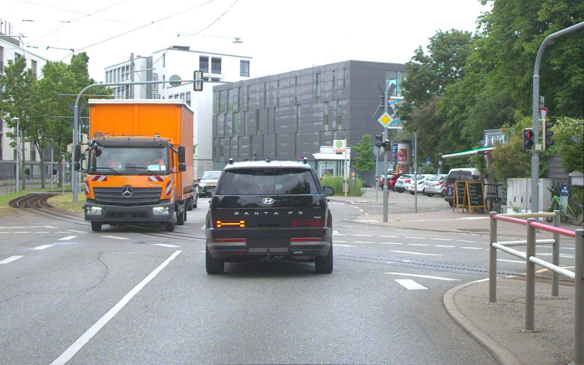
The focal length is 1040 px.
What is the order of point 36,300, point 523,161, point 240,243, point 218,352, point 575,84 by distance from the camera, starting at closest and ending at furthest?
point 218,352 → point 36,300 → point 240,243 → point 523,161 → point 575,84

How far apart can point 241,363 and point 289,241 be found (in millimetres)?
6178

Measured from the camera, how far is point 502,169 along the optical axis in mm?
42109

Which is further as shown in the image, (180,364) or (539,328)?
(539,328)

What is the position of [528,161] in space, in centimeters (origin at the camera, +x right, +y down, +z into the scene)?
(829, -59, 3619)

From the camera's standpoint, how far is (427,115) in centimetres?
7953

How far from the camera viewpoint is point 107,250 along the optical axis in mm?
21293

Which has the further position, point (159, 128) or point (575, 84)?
point (575, 84)

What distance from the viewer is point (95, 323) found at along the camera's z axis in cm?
1055

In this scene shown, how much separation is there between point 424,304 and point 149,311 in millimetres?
3054

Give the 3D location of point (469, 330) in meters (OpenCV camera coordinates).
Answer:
(1.62, 1.36, 9.45)

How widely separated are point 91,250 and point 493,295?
35.7 ft

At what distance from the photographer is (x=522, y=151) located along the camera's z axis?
3641 cm

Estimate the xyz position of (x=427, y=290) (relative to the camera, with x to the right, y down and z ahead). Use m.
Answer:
(1.72, 1.38, 13.01)

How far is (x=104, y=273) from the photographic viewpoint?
1621 centimetres

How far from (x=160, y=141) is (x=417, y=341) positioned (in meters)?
19.4

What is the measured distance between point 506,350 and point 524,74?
3953 cm

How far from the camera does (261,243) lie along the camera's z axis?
47.0 ft

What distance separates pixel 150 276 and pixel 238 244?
6.31ft

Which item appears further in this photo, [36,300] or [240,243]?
[240,243]

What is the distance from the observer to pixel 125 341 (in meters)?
9.39

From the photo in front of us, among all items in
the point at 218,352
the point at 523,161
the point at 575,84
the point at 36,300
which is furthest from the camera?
the point at 575,84

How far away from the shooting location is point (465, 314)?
406 inches
